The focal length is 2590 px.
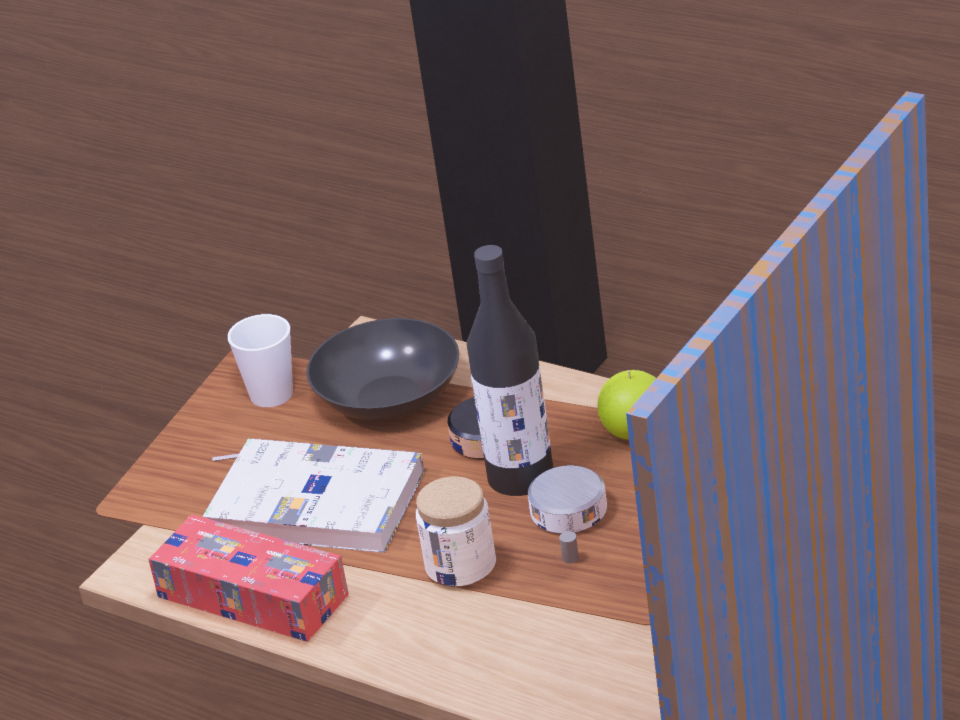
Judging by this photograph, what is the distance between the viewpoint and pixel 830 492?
2.623 m

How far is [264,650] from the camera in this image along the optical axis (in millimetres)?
2740

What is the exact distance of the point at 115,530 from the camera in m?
4.420

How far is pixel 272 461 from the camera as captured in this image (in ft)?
9.702

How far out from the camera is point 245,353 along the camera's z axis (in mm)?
3040

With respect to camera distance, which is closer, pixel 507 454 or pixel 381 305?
pixel 507 454

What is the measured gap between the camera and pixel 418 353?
311.4cm

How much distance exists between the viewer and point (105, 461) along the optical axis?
4.588 metres

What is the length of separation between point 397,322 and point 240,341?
0.626ft

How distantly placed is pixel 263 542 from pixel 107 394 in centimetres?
201.9

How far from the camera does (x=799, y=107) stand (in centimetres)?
529.5

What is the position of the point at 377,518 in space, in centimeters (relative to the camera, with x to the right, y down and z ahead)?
(-11.3, 17.4, 284.7)

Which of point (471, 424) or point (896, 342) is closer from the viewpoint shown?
point (896, 342)

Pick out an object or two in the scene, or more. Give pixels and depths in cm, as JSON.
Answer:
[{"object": "jar", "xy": [455, 531], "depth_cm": 273.0}, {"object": "can", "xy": [567, 499], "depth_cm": 282.1}]

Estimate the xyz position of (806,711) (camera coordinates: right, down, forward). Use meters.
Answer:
(0.341, 0.367, 2.700)

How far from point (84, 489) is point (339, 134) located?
1218 millimetres

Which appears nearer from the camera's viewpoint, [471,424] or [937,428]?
[471,424]

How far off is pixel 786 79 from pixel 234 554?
9.433 ft
